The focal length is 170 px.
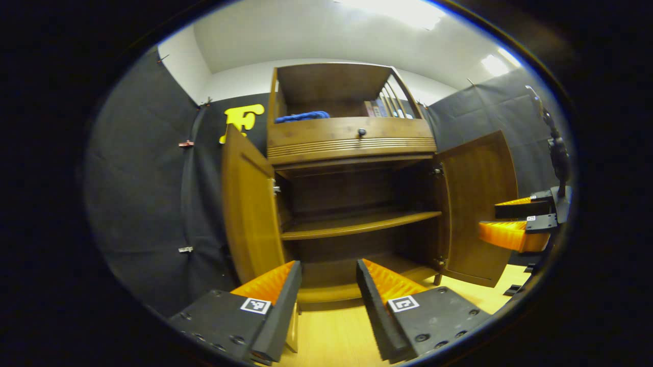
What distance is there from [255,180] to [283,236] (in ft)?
0.697

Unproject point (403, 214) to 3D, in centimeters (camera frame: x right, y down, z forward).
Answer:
(29.4, 12.2, 55.0)

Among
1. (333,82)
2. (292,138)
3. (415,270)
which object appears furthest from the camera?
(333,82)

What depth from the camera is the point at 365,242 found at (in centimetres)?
83.0

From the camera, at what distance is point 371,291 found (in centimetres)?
8.2

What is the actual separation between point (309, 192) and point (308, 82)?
675mm

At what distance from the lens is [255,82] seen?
1035 mm

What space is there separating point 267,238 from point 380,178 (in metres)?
0.706

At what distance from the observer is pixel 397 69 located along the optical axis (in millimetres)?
1478

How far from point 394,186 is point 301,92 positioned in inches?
31.57

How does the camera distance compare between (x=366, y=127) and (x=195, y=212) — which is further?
(x=195, y=212)

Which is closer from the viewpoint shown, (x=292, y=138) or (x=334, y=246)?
(x=292, y=138)

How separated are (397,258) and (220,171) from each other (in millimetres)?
1131

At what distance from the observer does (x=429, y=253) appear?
1.733 feet

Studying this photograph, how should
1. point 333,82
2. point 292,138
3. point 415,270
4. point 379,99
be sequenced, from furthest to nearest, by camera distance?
point 379,99 → point 333,82 → point 415,270 → point 292,138

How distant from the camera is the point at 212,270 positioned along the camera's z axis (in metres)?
0.691

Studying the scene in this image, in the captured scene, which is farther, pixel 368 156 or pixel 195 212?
pixel 195 212

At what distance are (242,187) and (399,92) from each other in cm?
154.0

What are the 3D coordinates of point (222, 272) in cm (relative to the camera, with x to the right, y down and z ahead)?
(-62.5, 60.5, 72.0)

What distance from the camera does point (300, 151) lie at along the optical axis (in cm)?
45.3

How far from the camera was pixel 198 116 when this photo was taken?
32.63 inches

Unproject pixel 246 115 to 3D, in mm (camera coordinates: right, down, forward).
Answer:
(-522, -536, 917)

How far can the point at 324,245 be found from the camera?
82.8 cm
